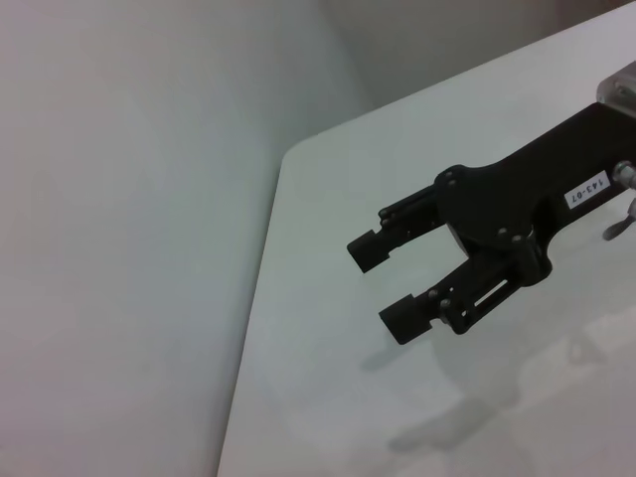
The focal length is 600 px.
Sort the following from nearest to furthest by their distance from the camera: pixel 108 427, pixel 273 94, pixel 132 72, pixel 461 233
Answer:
1. pixel 461 233
2. pixel 108 427
3. pixel 132 72
4. pixel 273 94

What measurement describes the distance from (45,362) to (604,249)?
31.6 centimetres

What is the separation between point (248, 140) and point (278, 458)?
1.132 ft

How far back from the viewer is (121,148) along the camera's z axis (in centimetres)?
43.5

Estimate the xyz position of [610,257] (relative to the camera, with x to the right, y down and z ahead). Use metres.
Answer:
(0.166, 0.009, 0.340)

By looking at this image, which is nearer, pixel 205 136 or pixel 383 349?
pixel 383 349

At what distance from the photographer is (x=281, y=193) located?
564 millimetres

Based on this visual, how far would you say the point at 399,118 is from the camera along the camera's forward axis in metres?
0.54

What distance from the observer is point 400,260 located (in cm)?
42.1

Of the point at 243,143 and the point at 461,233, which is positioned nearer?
the point at 461,233

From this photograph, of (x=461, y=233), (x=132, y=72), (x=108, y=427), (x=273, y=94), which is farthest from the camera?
(x=273, y=94)

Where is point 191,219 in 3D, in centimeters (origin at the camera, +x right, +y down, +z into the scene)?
(-9.6, -1.8, 48.6)

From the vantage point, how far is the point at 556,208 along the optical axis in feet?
0.82

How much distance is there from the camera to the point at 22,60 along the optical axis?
1.232 ft

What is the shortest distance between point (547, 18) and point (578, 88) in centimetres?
62.1

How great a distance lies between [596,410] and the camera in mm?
287

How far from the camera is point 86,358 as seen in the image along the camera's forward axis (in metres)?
0.36

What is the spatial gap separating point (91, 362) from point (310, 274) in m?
0.17

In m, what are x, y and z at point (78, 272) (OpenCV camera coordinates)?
(-0.141, 0.019, 0.368)

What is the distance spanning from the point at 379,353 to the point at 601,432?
13.3 cm

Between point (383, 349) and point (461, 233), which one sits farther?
point (383, 349)

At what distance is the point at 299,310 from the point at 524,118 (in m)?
0.22

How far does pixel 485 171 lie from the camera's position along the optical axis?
27.1cm
